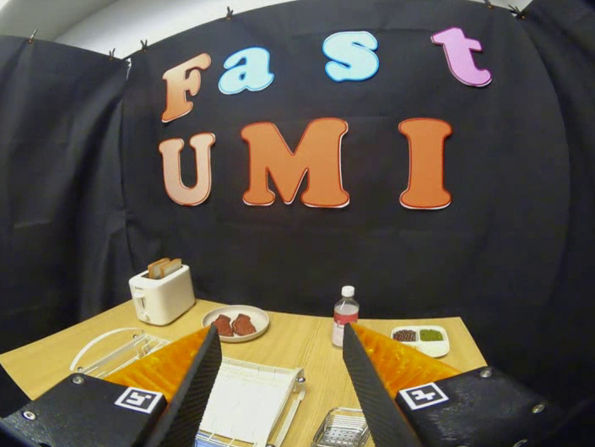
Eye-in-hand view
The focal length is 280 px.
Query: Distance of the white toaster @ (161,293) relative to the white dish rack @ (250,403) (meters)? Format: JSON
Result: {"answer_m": 0.425}
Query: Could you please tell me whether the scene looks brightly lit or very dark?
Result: Brightly lit
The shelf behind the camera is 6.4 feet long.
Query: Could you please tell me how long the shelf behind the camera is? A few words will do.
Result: 6.4 feet
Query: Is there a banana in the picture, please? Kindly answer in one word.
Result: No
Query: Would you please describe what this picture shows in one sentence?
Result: A gripper's two fingers reach toward a wooden table holding a toaster, a plate of food, a bottle, a divided dish and racks, in front of a black curtain with colourful letters reading "Fast UMI".
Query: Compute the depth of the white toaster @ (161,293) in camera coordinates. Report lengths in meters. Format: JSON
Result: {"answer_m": 0.673}
